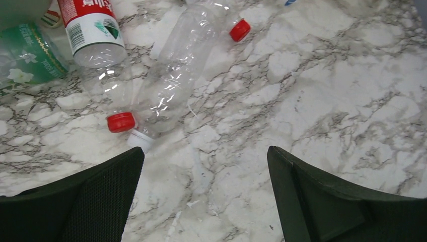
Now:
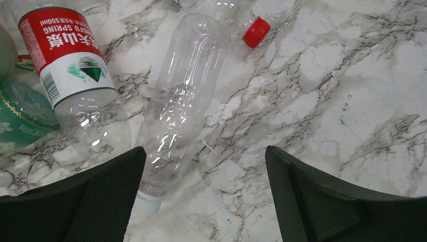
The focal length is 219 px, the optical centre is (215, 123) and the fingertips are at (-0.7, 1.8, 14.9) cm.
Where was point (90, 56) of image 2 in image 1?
[112, 19]
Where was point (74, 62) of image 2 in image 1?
[100, 20]
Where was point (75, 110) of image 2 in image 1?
[93, 58]
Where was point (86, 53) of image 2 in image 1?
[109, 16]
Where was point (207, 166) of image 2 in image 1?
[190, 127]
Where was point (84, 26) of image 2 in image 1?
out of view
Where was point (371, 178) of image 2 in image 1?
[314, 155]
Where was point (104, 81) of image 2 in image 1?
[120, 41]
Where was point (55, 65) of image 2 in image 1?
[84, 18]
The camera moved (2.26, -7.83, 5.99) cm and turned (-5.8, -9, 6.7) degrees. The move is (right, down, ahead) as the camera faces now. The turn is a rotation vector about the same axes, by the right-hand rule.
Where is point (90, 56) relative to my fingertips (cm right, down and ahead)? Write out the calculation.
In image 1: (112, 19)
Lens distortion: small
Corrected for the turn = (112, 19) rotated by (5.8, 9, -6.7) degrees = (135, 9)
Disparity in y = 9 − 56 = -47 px
Pixels from centre = 9 − 123 = -114 px
Depth = (focal length × move down − pixels from centre × move ahead) ÷ disparity = (219 × (-7.83) − (-114) × 5.99) ÷ (-47) = (-1714.77 − (-682.86)) ÷ (-47) = -1031.91 ÷ (-47) = 22.0 cm
Right of the camera = (x − centre x) × depth ÷ focal length = (90 − 215) × 22.0 ÷ 219 = -12.6 cm
Down from the camera = (y − centre y) × depth ÷ focal length = (56 − 123) × 22.0 ÷ 219 = -6.7 cm
From the fingertips = (right, down, depth) − fingertips = (-12.6, -6.7, 22.0) − (-0.7, 1.8, 14.9) = (-11.9, -8.5, 7.1) cm
Between the fingers? no
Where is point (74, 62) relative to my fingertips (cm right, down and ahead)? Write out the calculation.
In image 1: (100, 20)
Lens distortion: small
Corrected for the turn = (100, 20) rotated by (5.8, 9, -6.7) degrees = (124, 12)
Disparity in x = 124 − 74 = 50 px
Pixels from centre = 124 − 215 = -91 px
Depth = (focal length × move right − pixels from centre × move ahead) ÷ disparity = (219 × 2.26 − (-91) × 5.99) ÷ 50 = (494.94 − (-545.09)) ÷ 50 = 1040.03 ÷ 50 = 20.8 cm
Right of the camera ≈ -13.5 cm
Down from the camera ≈ -5.9 cm
From the fingertips = (right, down, depth) − fingertips = (-13.5, -5.9, 20.8) − (-0.7, 1.8, 14.9) = (-12.8, -7.7, 5.9) cm
Between the fingers? no
